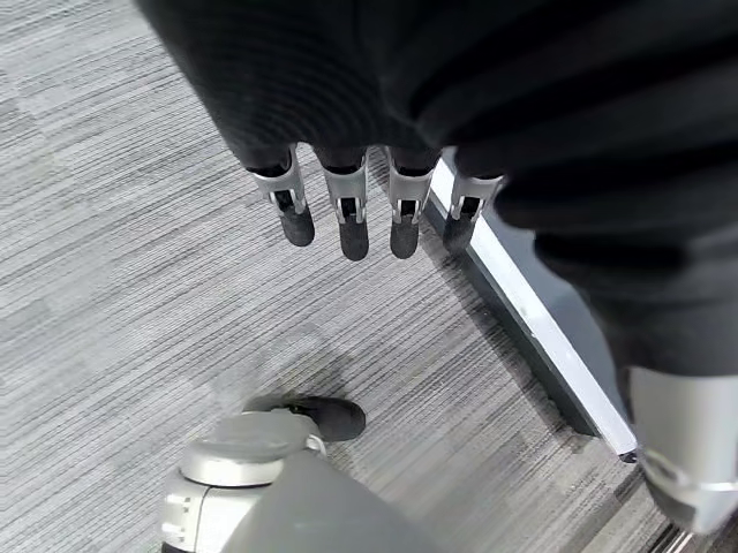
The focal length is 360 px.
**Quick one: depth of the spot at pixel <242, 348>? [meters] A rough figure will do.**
About 0.55 m.

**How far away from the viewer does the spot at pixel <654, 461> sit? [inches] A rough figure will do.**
About 3 in.

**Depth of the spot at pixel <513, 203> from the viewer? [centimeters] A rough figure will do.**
7 cm, roughly.

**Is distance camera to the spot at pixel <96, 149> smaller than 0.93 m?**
yep

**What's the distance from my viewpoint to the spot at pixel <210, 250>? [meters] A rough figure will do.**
Estimated at 0.57 m.

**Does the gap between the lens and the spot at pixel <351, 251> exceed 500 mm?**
nope

